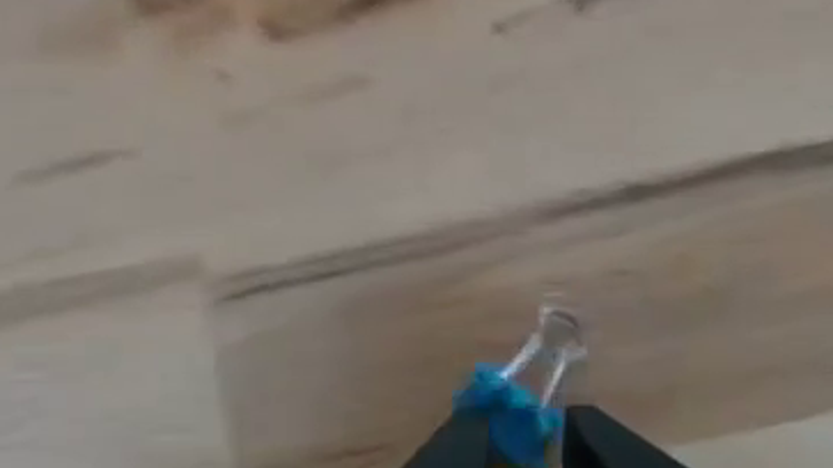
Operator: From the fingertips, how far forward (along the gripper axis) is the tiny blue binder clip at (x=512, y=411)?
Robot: 0.5 cm
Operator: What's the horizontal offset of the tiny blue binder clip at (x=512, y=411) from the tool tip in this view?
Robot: left by 0.4 cm
